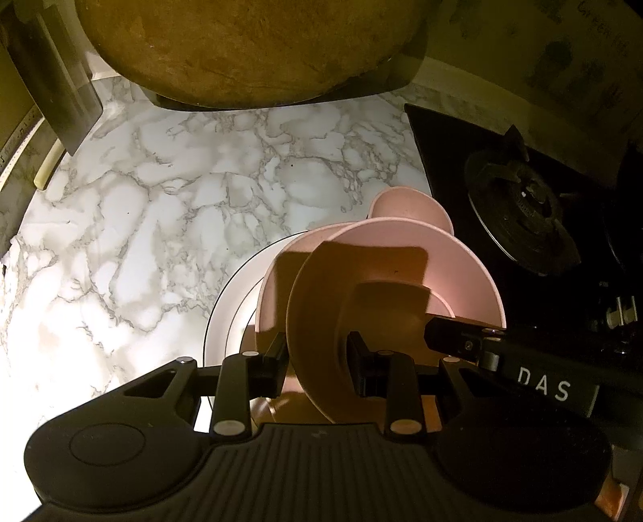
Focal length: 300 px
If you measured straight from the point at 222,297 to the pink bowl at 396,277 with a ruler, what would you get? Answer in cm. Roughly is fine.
Approx. 12 cm.
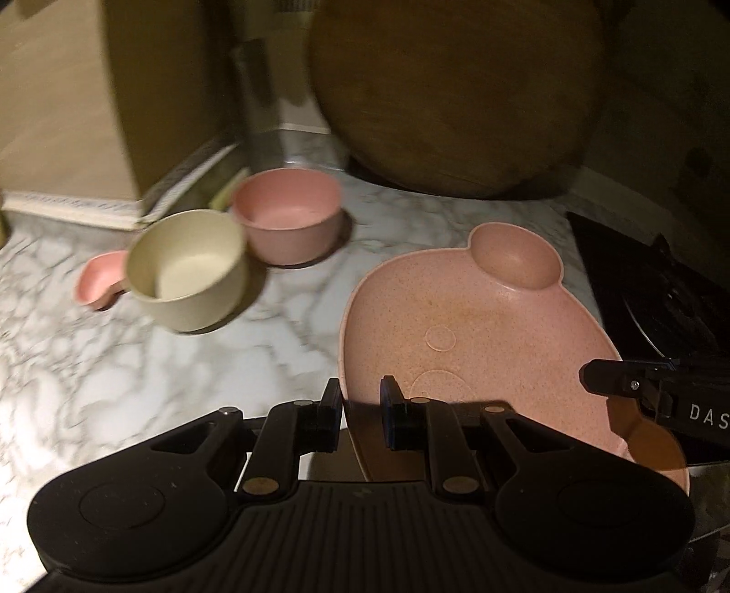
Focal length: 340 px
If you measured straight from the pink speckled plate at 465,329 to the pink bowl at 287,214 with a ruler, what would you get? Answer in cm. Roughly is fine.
Approx. 27 cm.
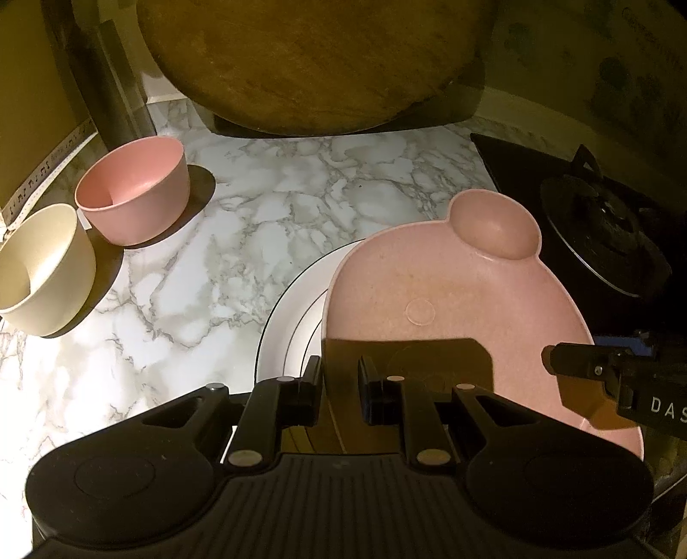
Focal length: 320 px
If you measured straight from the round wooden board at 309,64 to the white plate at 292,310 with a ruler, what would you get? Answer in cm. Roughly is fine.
Approx. 27 cm.
